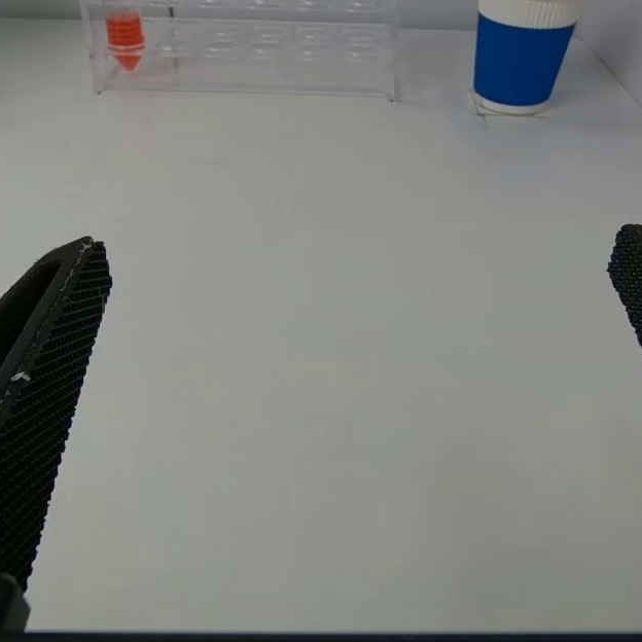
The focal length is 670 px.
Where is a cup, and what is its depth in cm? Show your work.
Pixel: (525, 15)
Edges: (477, 37), (568, 42)
Size in pixels = √((568 - 477)² + (42 - 37)²) = 91 px
Actual size ≈ 6.3 cm
Depth = focal length · actual size / size in pixels = 670 · 6.3 / 91 = 46.4 cm
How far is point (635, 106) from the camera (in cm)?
52.6
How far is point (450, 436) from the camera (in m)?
0.269
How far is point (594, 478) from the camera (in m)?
0.254
